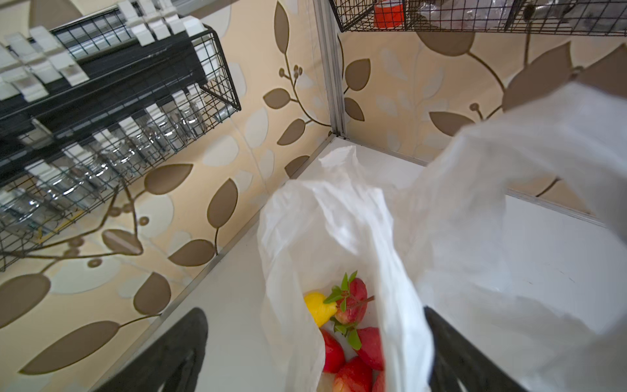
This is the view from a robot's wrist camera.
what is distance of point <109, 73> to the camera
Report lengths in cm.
17.5
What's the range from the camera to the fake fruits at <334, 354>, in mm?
344
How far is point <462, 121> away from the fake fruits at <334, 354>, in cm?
52.4
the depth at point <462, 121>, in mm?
501
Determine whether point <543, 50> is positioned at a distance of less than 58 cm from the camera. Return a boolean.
true
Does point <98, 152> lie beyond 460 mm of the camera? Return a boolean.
false
